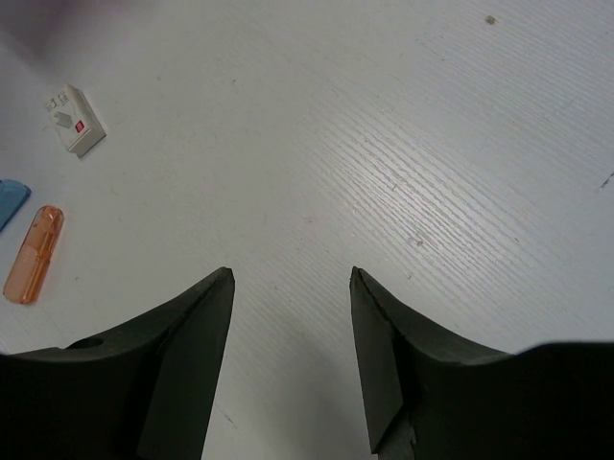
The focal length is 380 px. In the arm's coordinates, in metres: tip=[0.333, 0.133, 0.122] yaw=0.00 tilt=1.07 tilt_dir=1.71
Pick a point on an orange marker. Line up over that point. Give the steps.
Orange marker: pixel (26, 277)
Going straight down, the gripper lands at: (338, 286)
Offset right in the picture ≈ -0.263 m
Offset up in the picture ≈ 0.006 m
Picture right, in the arm's axes = (cos(yaw), sin(yaw)) = (cos(0.00), sin(0.00)) = (1.000, 0.000)
Picture up, in the arm's axes = (-sin(yaw), cos(yaw)) = (0.000, 1.000)
Move = offset right · picture right + offset up · picture up = -0.263 · (1.000, 0.000) + 0.006 · (0.000, 1.000) = (-0.263, 0.006) m
New position = tip + move = (0.333, 0.133) + (-0.263, 0.006) = (0.070, 0.139) m
Distance to move = √((-0.263)² + 0.006²) = 0.263 m
Lined up before moving (within 0.02 m)? 0.263 ≥ 0.02, so no
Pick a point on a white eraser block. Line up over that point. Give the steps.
White eraser block: pixel (80, 129)
Going straight down, the gripper lands at: (338, 286)
Offset right in the picture ≈ -0.214 m
Offset up in the picture ≈ 0.128 m
Picture right, in the arm's axes = (cos(yaw), sin(yaw)) = (cos(0.00), sin(0.00)) = (1.000, 0.000)
Picture up, in the arm's axes = (-sin(yaw), cos(yaw)) = (0.000, 1.000)
Move = offset right · picture right + offset up · picture up = -0.214 · (1.000, 0.000) + 0.128 · (0.000, 1.000) = (-0.214, 0.128) m
New position = tip + move = (0.333, 0.133) + (-0.214, 0.128) = (0.119, 0.261) m
Distance to move = √((-0.214)² + 0.128²) = 0.249 m
Lined up before moving (within 0.02 m)? 0.249 ≥ 0.02, so no
